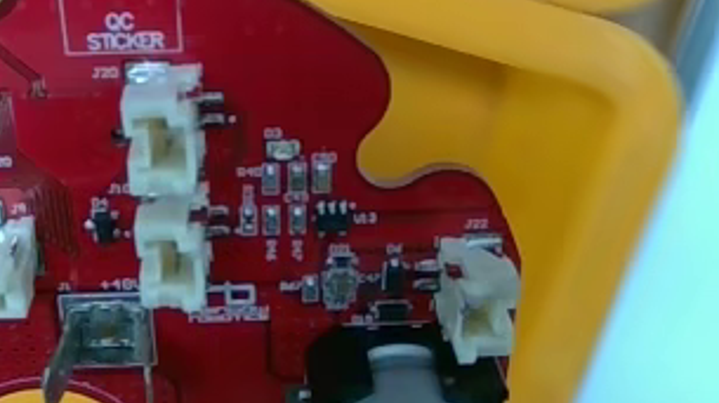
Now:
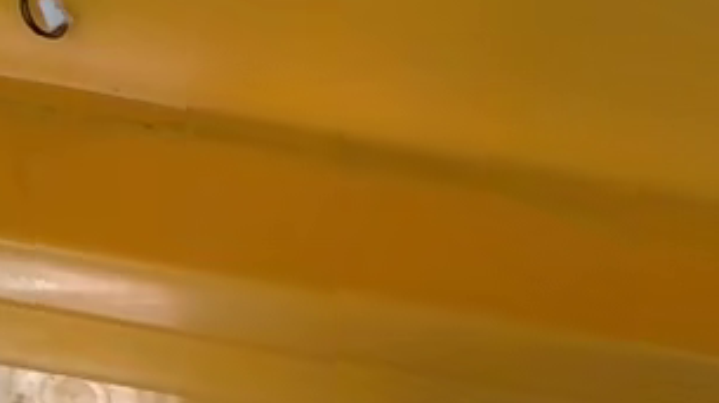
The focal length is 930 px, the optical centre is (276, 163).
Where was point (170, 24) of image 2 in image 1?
out of view
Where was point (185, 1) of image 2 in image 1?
out of view
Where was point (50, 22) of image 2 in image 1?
out of view
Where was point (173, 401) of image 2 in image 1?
out of view
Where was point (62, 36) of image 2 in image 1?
out of view
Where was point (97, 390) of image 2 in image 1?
out of view
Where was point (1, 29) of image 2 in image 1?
out of view
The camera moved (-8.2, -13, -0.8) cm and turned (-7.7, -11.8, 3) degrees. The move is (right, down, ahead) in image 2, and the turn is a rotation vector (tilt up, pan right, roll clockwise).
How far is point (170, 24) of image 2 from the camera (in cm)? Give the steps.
In image 1: out of view, so can't triangulate
Depth by eye ≈ 22.2 cm
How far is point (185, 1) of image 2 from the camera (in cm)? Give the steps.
In image 1: out of view, so can't triangulate
Depth by eye ≈ 22.0 cm
